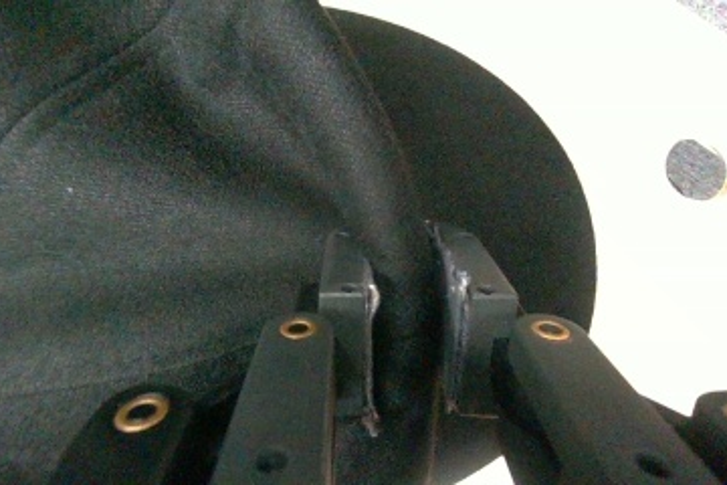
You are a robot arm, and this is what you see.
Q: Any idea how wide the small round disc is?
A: about 45mm
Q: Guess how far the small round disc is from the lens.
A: about 314mm
